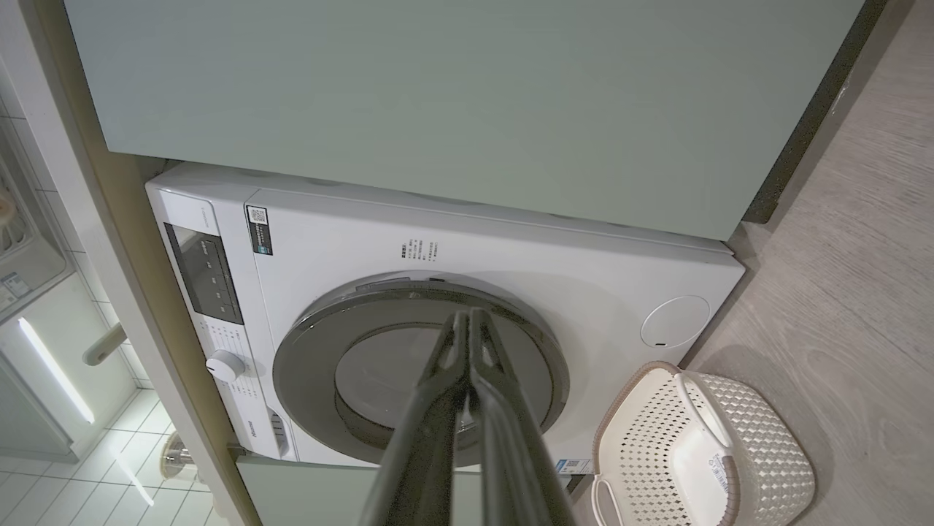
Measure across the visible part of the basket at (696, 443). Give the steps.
Physical span ≈ 30.2 cm
Edge pixels: (594, 443), (797, 443)
Span in the image = 797 - 594 = 203 px
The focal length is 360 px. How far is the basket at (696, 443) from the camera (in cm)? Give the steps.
Depth = focal length * physical span / span in the image = 360 * 30.2 / 203 = 53.6 cm
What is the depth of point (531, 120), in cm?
38.8
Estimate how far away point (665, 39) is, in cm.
35.1
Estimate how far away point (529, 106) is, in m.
0.380
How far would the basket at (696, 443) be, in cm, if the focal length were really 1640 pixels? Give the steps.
Depth = focal length * physical span / span in the image = 1640 * 30.2 / 203 = 244.0 cm
